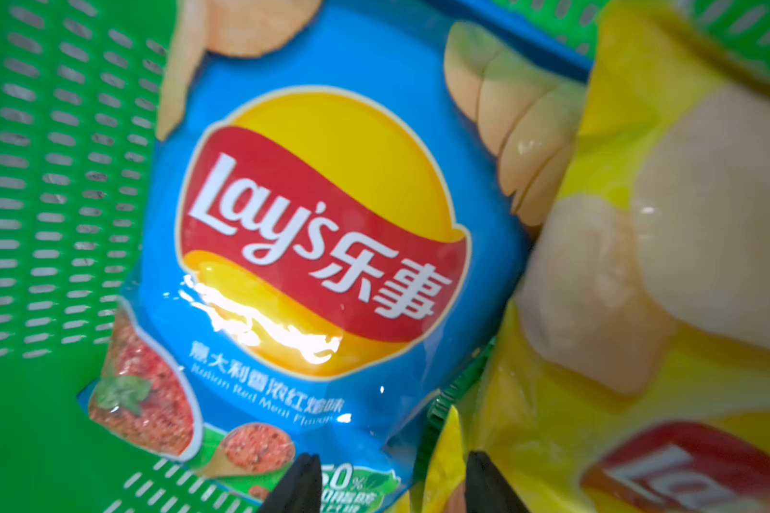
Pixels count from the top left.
- how much do i slide the jaws over and up or down so they're lined up on the yellow bag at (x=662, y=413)
Give it in inches. Answer in JSON. Use signs: + is left and up.
- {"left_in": -2.4, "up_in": 1.2}
